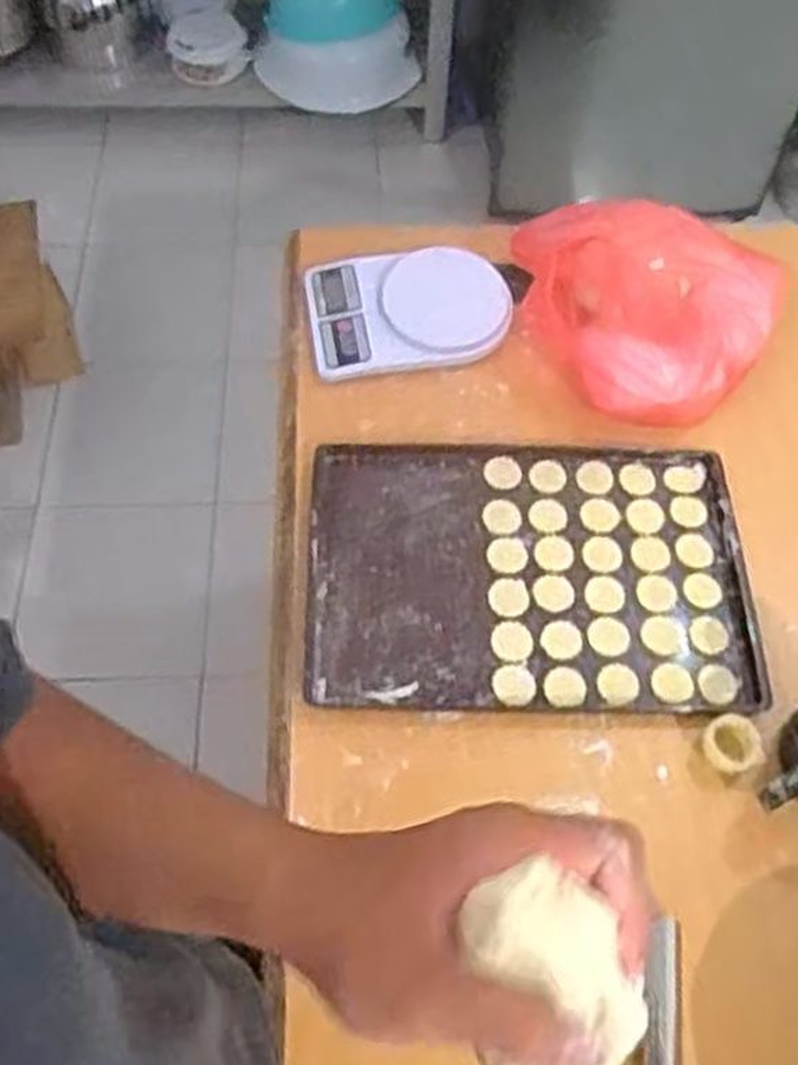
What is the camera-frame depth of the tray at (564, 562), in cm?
86.3
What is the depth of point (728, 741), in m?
0.772
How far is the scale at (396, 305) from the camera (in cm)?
100.2
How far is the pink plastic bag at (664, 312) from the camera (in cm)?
99.6
